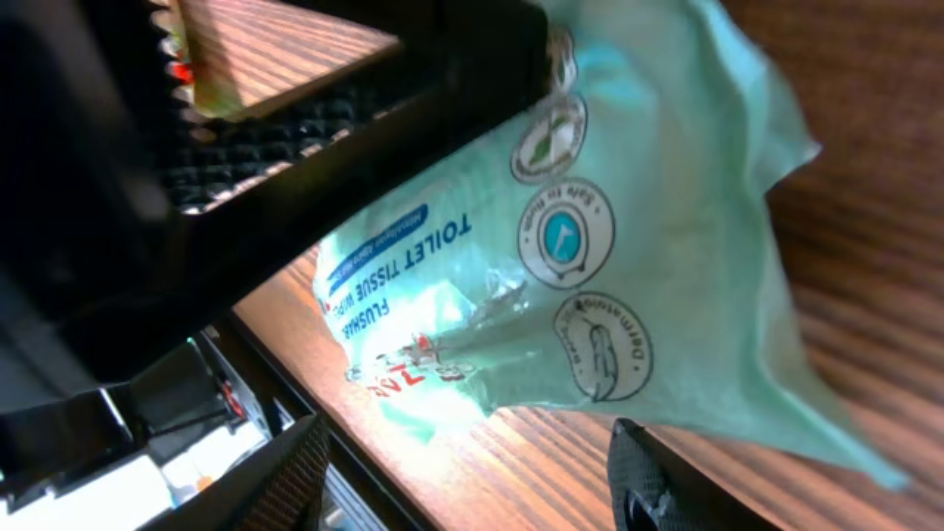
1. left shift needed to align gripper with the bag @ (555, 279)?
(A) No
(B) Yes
A
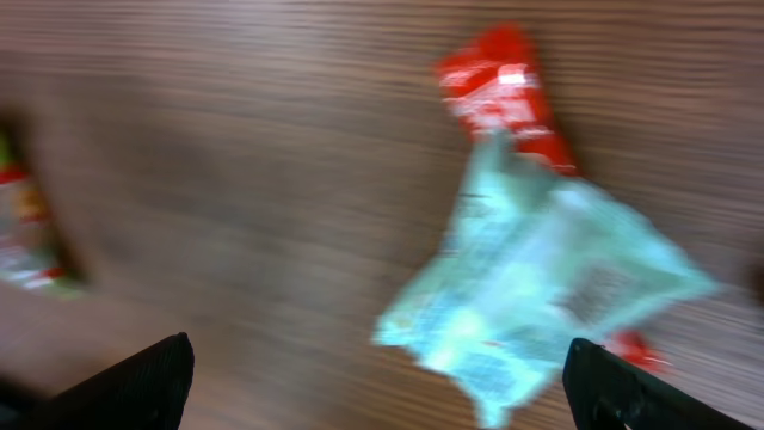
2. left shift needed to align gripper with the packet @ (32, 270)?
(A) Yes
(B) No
A
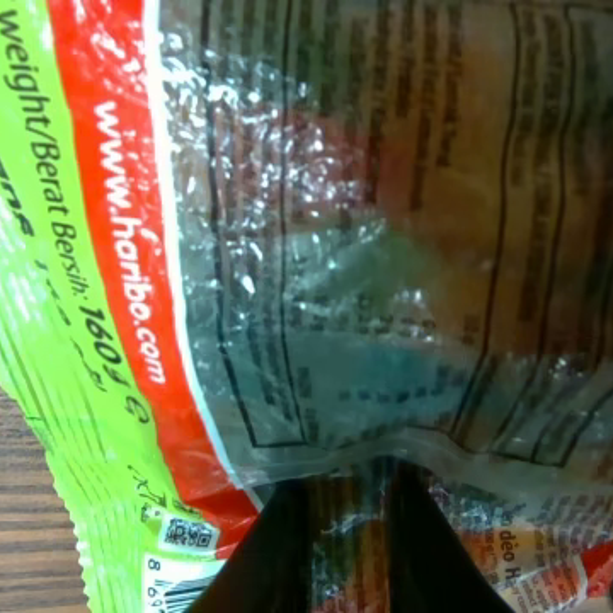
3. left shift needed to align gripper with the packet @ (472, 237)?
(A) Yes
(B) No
B
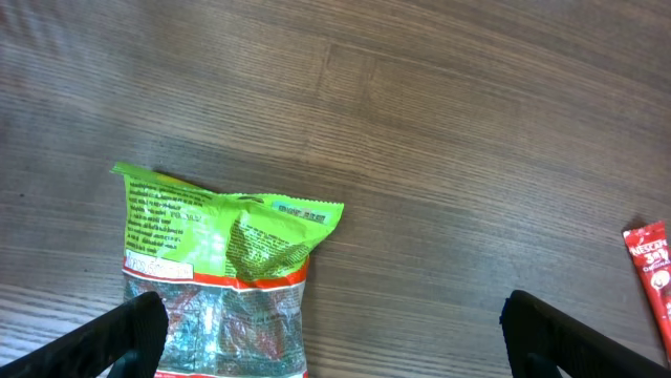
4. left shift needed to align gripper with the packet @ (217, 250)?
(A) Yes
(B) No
A
